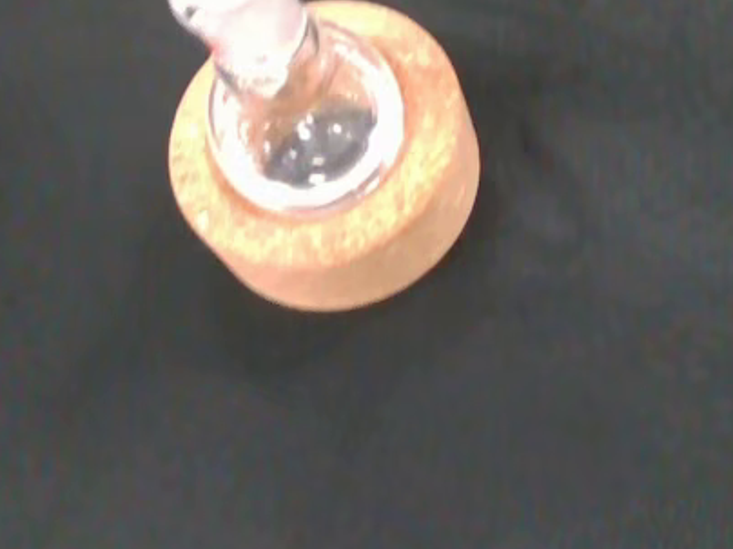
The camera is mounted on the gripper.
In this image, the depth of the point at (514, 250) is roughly 29.6 centimeters.
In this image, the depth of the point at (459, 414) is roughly 28.2 centimeters.
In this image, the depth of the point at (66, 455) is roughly 30.4 centimeters.
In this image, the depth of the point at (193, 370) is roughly 30.5 centimeters.
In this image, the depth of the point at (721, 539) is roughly 25.5 centimeters.
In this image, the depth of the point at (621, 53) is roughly 31.0 centimeters.
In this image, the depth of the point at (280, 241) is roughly 27.8 centimeters.
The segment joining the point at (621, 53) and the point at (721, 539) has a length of 13.6 centimeters.
